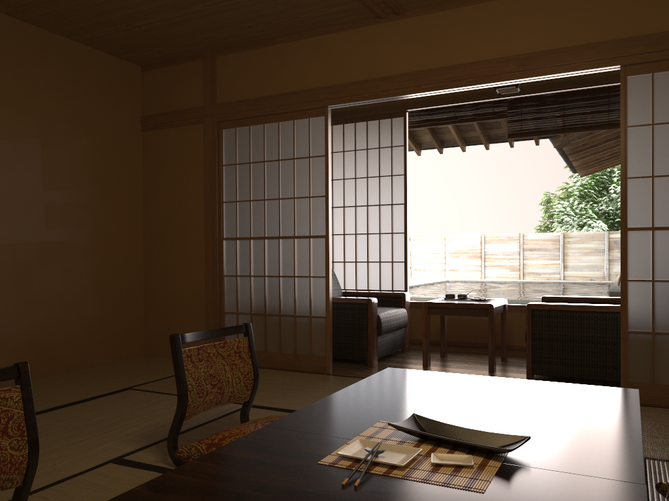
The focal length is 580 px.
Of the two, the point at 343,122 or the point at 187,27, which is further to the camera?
the point at 343,122

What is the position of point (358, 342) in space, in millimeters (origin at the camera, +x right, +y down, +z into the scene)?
(189, 624, 4469)

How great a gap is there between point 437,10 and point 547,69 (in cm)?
84

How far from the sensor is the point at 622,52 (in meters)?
3.29

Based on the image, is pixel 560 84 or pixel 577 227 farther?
pixel 577 227

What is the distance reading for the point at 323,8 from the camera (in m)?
3.85

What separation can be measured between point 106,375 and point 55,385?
1.26ft

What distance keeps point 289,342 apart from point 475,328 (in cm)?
277

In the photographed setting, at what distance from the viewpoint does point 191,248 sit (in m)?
4.76

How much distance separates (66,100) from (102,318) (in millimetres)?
1689

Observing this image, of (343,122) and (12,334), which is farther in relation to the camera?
(343,122)

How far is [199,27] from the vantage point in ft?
13.6

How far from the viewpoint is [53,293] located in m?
4.23

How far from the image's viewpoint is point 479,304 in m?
4.25

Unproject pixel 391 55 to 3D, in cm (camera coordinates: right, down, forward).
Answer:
(39, -141, 395)

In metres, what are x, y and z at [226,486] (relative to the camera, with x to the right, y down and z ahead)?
(-0.24, 0.49, 1.26)

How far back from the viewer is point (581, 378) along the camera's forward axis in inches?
148

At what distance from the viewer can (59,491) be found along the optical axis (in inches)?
83.6

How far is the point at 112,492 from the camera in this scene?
6.92 feet

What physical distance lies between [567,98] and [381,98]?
6.74 feet

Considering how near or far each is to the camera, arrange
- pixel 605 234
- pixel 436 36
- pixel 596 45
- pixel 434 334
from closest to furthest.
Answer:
pixel 596 45, pixel 436 36, pixel 434 334, pixel 605 234

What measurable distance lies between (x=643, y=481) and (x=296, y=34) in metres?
3.82

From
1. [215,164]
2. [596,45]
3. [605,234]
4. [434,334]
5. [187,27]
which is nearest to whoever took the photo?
[596,45]
